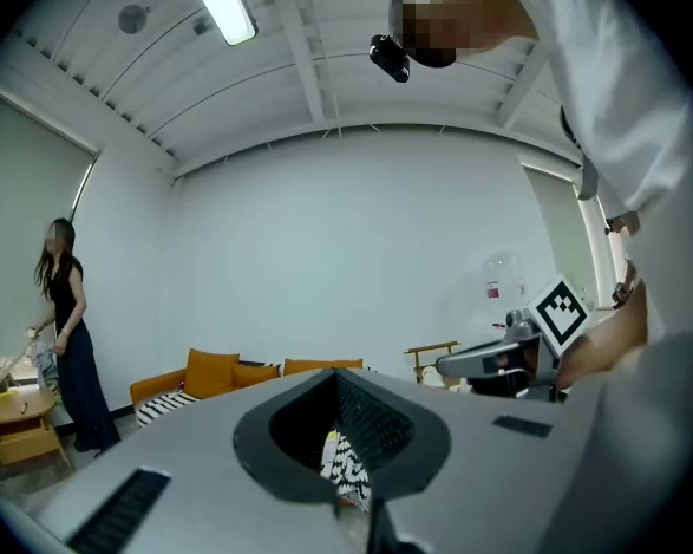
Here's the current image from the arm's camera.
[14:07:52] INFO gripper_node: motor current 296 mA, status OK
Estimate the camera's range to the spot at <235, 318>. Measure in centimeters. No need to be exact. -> From the look of it, the spot at <235, 318> is 132 centimeters from the camera.
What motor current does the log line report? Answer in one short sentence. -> The log line reports a motor current of 296 mA.
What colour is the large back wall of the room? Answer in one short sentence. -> The back wall is white.
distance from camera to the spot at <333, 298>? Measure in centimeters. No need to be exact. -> The camera sees the spot at <333, 298> at a depth of 129 centimeters.
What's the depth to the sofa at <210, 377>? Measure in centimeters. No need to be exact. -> Seen from the camera, the sofa at <210, 377> lies at a depth of 102 centimeters.
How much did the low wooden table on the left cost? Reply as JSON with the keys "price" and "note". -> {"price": null, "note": "The photo doesn't show what the table cost, so I can't tell."}
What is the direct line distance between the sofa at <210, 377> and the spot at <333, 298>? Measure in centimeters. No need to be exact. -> The real-world distance between the sofa at <210, 377> and the spot at <333, 298> is approximately 114 centimeters.
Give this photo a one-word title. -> Indoors
